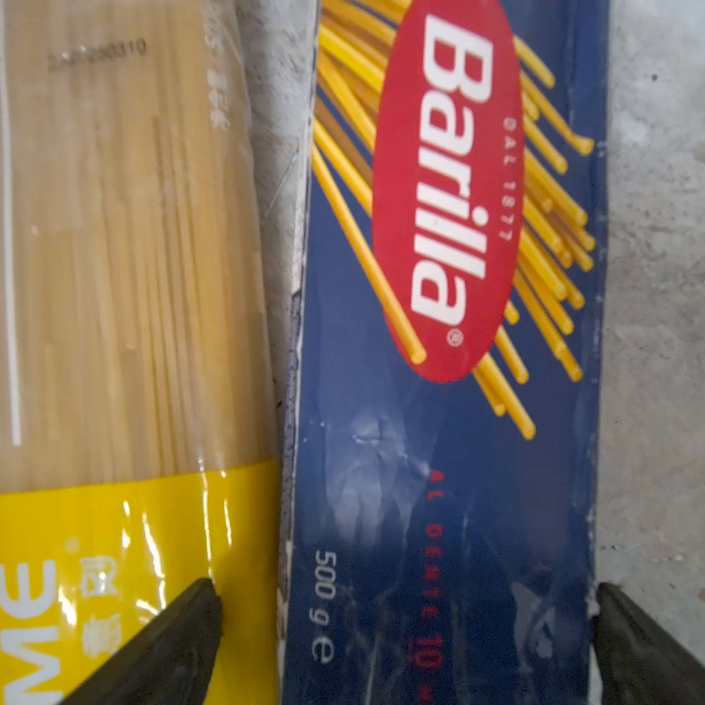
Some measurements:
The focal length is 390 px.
Prompt: sideways + vertical offset from gripper axis to the dark blue pack at column 445, row 405
Roughly is fine.
Response: 1 cm to the right and 4 cm up

